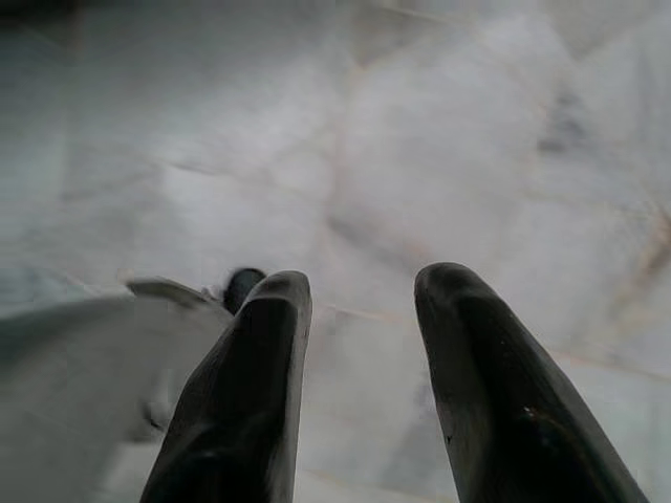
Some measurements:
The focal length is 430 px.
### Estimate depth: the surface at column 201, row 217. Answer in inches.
24 in

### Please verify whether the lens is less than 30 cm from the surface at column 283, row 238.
No

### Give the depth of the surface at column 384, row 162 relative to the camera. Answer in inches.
25 in

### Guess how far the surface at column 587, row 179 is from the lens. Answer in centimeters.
65 cm

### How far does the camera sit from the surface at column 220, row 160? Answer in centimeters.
62 cm

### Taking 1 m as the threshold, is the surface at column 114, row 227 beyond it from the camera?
No

